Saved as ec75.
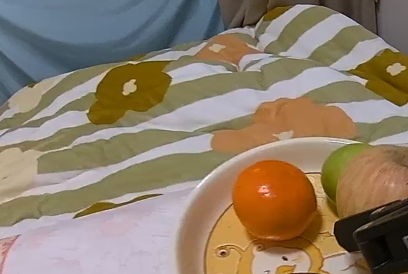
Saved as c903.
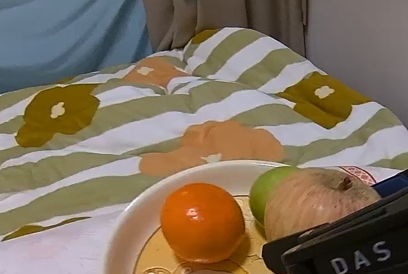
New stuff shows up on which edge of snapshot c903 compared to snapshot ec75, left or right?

Right

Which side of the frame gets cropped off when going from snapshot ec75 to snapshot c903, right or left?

Left

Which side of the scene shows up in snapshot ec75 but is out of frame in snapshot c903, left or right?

Left

